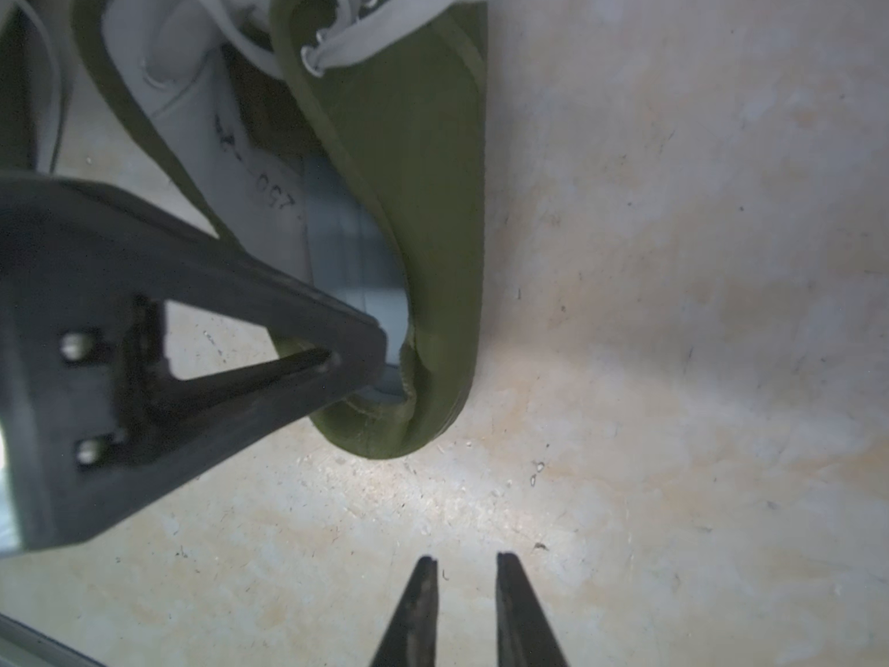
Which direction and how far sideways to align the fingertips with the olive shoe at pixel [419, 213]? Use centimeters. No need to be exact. left by 2
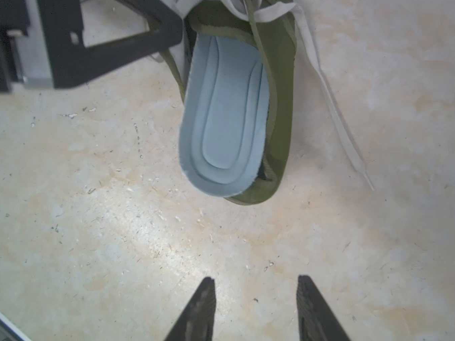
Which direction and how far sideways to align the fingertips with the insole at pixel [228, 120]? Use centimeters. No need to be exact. left by 2
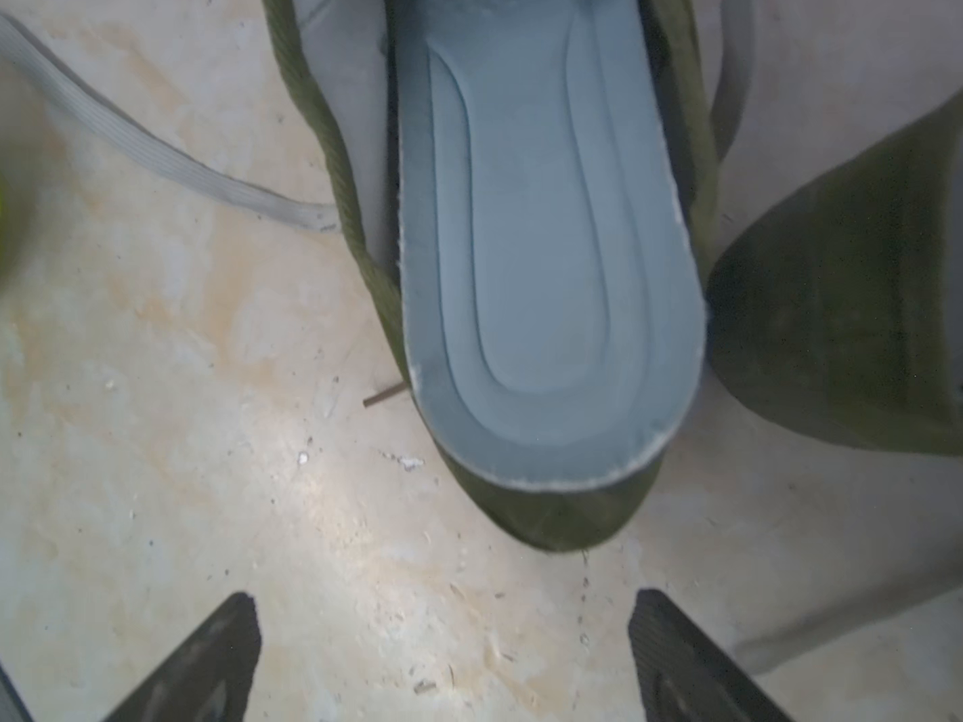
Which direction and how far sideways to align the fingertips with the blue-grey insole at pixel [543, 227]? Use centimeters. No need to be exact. right by 2
